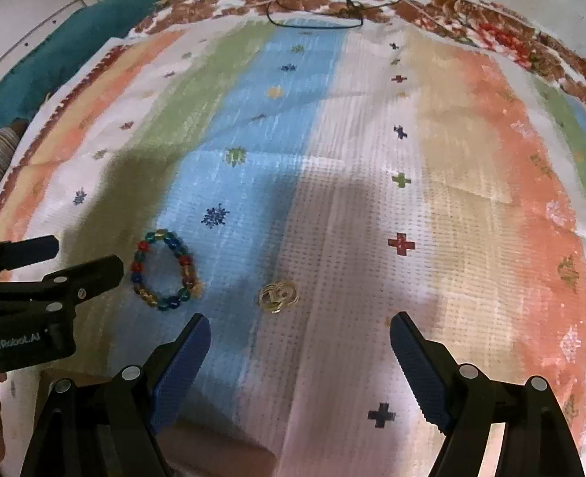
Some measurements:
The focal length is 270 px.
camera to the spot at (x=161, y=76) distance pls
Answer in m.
approximately 0.331 m
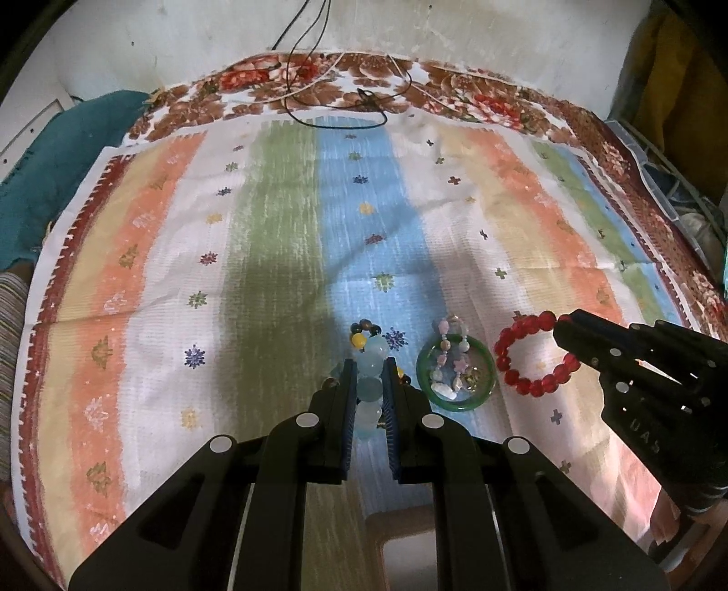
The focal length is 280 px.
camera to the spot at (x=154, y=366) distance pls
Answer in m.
approximately 0.200 m
